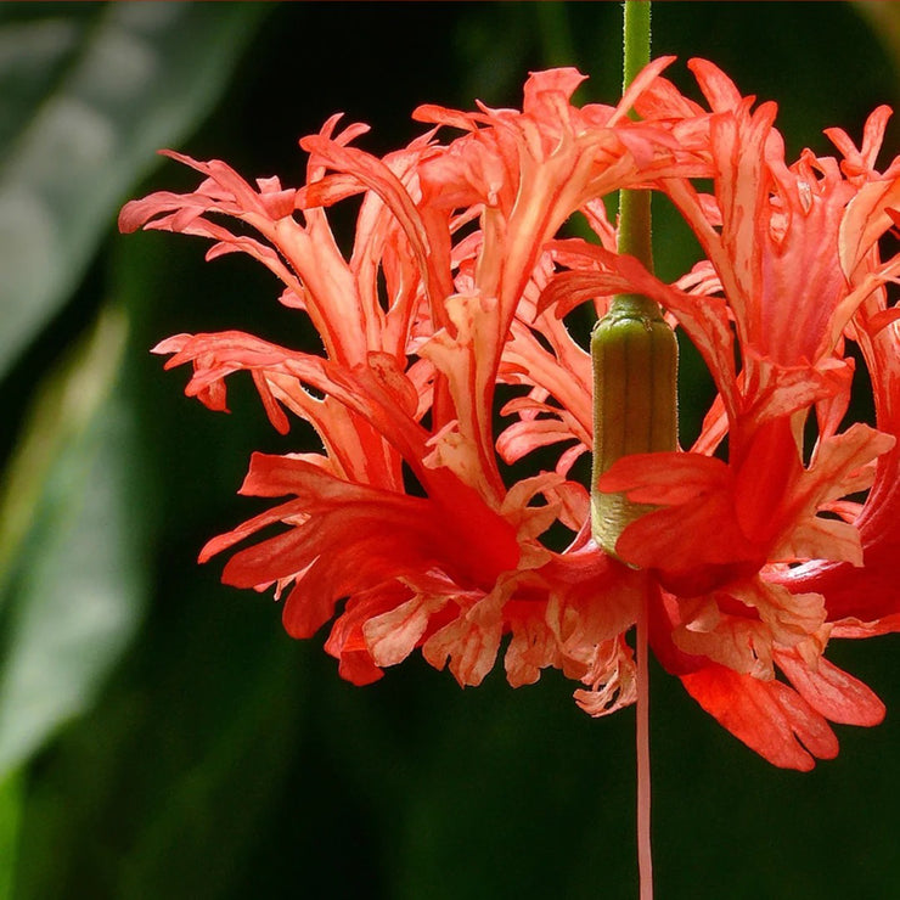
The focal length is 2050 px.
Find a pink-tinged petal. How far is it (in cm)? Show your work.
Location: (764, 716)
Edge pixels: (682, 675), (836, 755)
Size in pixels = √((836 − 682)² + (755 − 675)²) = 174 px
Physical size ≈ 1.2 cm
Distance from the camera = focal length × physical size ÷ size in pixels = 2050 × 1.2 ÷ 174 = 14.1 cm
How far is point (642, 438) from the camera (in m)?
0.133
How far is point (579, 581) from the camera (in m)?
0.129
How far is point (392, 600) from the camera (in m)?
0.133
